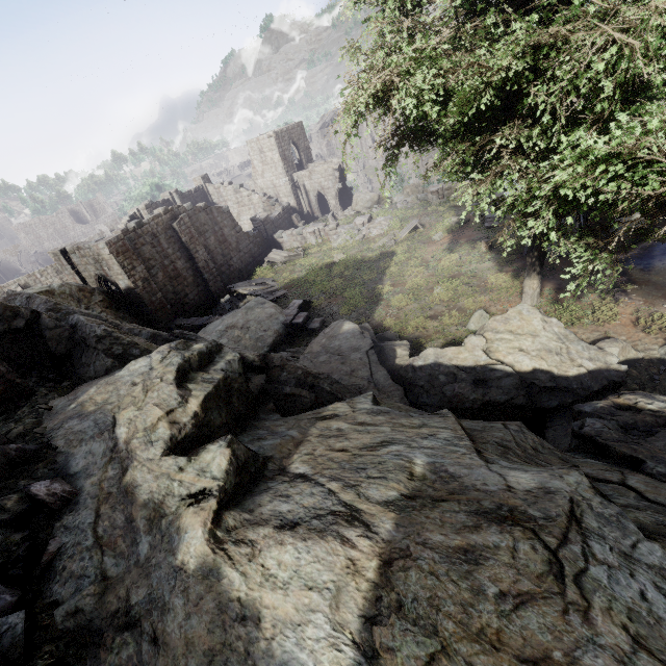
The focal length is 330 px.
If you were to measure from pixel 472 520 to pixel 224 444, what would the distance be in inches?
106

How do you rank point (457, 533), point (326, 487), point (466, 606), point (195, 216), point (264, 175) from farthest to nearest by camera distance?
point (264, 175) → point (195, 216) → point (326, 487) → point (457, 533) → point (466, 606)

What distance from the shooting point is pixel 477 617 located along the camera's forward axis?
203 cm

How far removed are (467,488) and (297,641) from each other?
1.70 meters

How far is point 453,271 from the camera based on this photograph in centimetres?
1744

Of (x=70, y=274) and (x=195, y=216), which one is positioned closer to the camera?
(x=70, y=274)

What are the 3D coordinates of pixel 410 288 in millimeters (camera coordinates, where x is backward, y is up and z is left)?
(-17391, 2310, -4049)

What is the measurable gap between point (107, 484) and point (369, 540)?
126 inches

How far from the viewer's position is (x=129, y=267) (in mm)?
19828

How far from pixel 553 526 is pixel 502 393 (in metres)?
6.64

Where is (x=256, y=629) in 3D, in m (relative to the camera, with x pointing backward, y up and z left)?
(-2.30, -2.04, 0.53)

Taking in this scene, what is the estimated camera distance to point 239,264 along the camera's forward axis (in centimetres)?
2875

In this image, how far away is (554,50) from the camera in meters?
5.25

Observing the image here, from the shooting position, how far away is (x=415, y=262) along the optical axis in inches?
771

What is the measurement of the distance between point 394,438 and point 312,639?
211cm

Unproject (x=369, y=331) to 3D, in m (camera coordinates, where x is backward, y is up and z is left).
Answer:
(-13.86, 0.06, -1.54)

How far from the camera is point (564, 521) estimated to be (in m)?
2.40

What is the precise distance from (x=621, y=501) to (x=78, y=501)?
5.51m

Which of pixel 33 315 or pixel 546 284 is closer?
pixel 33 315

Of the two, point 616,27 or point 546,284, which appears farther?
point 546,284

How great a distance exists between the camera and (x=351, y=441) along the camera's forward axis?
4.14 metres

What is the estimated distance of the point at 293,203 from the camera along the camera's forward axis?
39562 millimetres

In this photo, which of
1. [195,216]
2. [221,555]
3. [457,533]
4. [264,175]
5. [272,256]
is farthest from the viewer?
[264,175]
